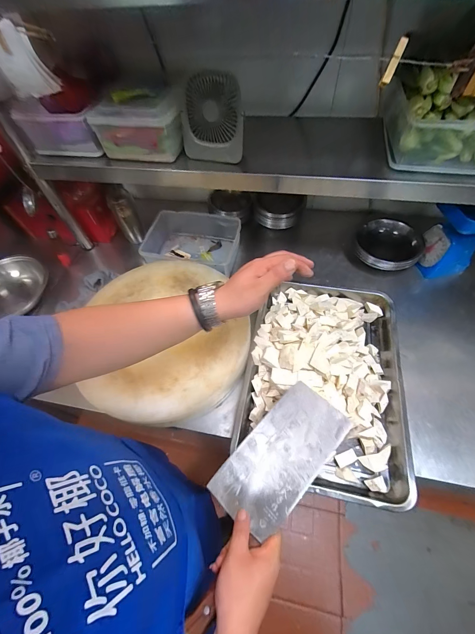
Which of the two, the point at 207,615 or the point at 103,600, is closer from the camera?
the point at 103,600

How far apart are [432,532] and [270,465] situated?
1.04 metres

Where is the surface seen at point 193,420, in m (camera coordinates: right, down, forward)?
(-0.097, 0.230, 0.585)

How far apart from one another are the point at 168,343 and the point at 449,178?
1.943 ft

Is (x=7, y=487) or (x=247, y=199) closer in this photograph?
(x=7, y=487)

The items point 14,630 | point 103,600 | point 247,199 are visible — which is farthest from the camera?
point 247,199

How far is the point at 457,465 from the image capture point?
1.655ft

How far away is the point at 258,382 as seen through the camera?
1.860 ft

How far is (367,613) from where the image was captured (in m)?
0.91

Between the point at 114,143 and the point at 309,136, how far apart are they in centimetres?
43.2

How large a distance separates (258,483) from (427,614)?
3.513 ft

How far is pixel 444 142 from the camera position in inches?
18.28

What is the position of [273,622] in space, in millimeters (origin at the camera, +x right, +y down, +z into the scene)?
(123, 1051, 906)

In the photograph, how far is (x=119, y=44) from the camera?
0.49m

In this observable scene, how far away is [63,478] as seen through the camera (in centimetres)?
24.2

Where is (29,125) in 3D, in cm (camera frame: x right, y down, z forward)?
(-40.9, -37.7, 51.7)

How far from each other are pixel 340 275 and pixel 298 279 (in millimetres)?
136

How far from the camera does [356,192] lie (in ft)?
1.76

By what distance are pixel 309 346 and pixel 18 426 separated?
472mm

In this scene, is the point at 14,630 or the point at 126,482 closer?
the point at 14,630

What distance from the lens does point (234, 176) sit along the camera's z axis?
547 mm

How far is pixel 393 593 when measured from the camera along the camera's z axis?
917mm

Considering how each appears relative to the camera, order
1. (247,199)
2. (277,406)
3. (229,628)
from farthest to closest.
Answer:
(247,199) → (277,406) → (229,628)
